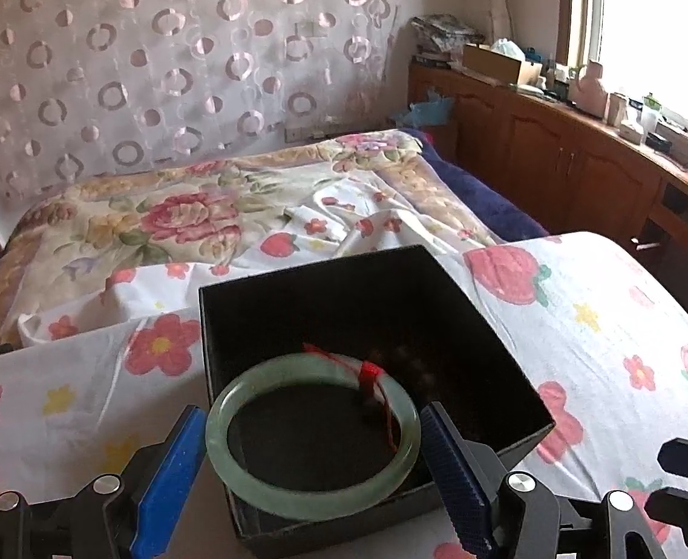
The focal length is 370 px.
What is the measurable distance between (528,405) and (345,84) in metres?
2.000

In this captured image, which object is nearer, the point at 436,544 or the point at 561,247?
the point at 436,544

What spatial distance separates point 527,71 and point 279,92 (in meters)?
1.213

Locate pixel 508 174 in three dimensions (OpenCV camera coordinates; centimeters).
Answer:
(73.6, -47.7, 150.5)

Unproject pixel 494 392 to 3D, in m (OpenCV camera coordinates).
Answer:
(0.070, 0.051, 0.157)

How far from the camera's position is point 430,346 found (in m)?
0.202

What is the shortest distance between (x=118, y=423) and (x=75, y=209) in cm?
98.7

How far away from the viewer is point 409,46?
1814 millimetres

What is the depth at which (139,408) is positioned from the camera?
184mm

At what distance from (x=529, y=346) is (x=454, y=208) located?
0.750 m

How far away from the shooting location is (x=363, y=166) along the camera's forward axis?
1.118 metres

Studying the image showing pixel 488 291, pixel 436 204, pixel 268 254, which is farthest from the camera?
pixel 436 204

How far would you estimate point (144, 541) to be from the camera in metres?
0.055

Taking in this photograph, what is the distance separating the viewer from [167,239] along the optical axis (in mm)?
789

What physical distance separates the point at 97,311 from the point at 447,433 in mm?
606

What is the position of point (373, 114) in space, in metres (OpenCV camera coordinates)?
(0.175, -0.932, 1.949)

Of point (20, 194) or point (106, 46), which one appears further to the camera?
point (20, 194)

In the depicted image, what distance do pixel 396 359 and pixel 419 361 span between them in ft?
0.043

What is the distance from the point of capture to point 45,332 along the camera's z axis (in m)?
0.477

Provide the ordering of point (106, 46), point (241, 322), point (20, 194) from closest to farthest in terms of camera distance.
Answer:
point (241, 322) → point (106, 46) → point (20, 194)

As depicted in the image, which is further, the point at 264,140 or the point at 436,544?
the point at 264,140

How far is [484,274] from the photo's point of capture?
0.934 feet

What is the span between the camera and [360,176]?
42.00 inches
